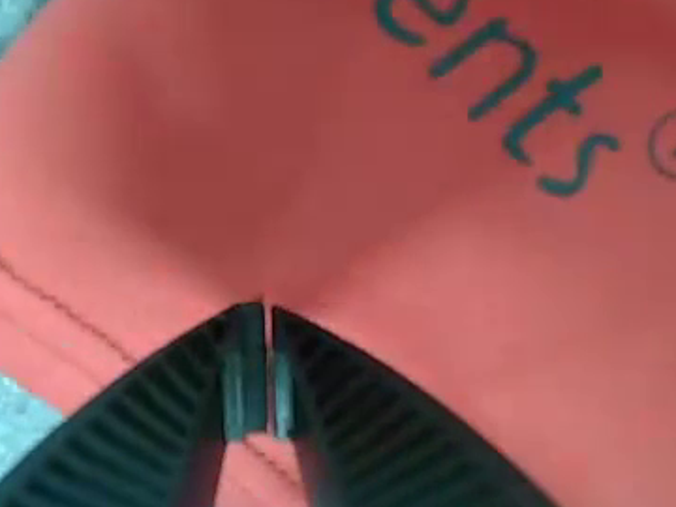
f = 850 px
The camera is separated from the red shirt at (468, 107) by one hundred nineteen millimetres.
The point at (34, 168) lies at roughly one hundred sixteen millimetres from the camera.
The point at (571, 348) appears at a camera distance of one hundred twenty-seven millimetres.
The distance between the camera and the point at (581, 222) comes out to one hundred twenty-two millimetres.
In this photo, of the point at (406, 427) and the point at (562, 397), the more distant one is the point at (562, 397).
The distance from the point at (581, 222) to the red shirt at (468, 107) is twenty-three millimetres.
Measured from the camera, the point at (282, 322) is one hundred twenty-three millimetres away.
The distance from the camera to the point at (472, 367) is one hundred twenty-nine millimetres.
